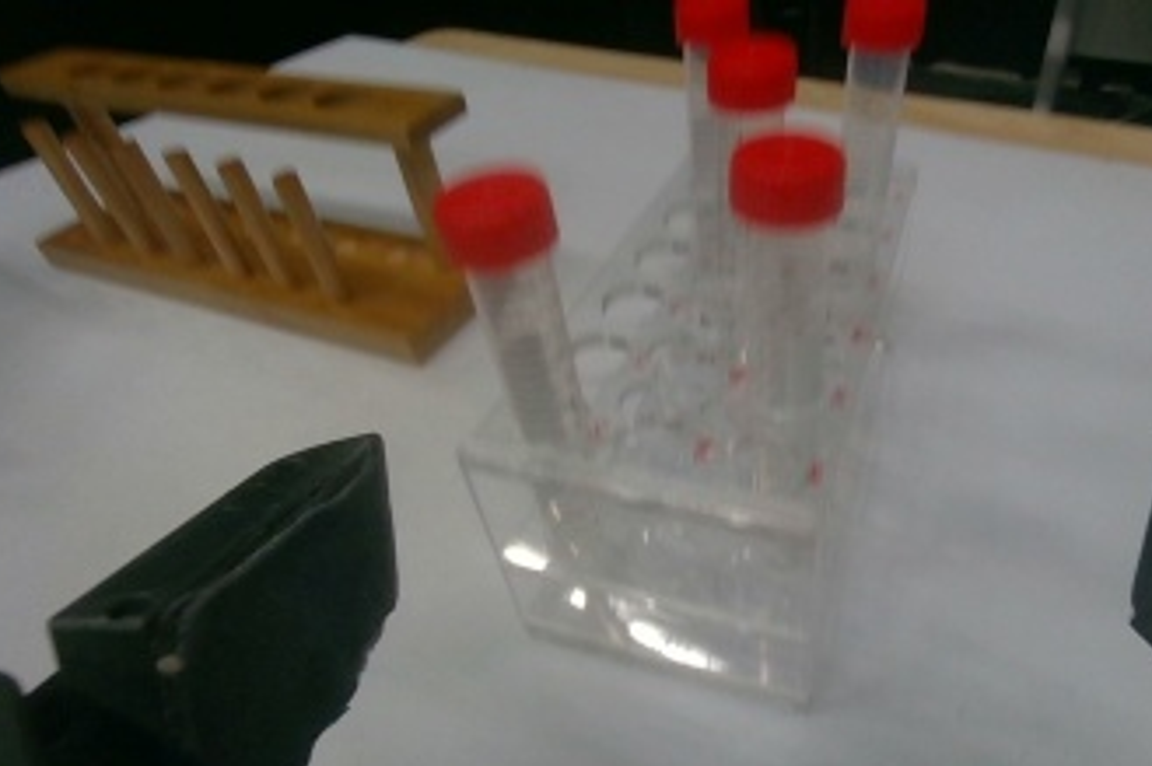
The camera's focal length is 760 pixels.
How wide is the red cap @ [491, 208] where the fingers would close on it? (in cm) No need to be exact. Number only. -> 2
